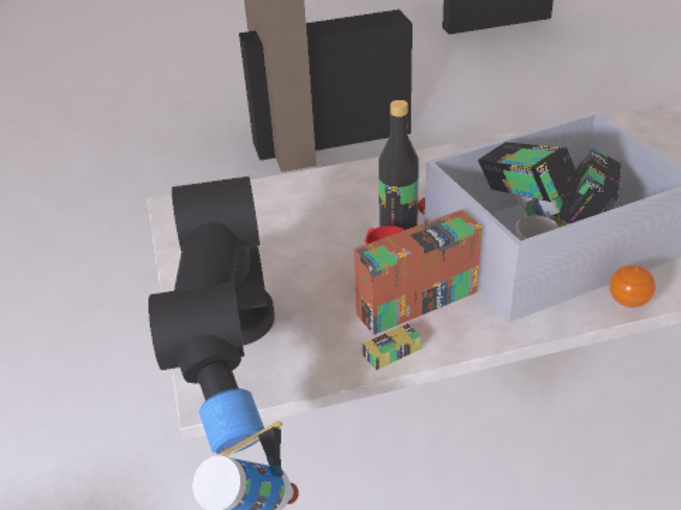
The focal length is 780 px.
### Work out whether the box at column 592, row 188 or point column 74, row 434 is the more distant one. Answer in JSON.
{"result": "point column 74, row 434"}

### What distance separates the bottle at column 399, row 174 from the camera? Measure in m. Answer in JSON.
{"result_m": 1.43}

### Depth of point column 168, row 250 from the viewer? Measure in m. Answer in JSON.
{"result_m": 1.58}

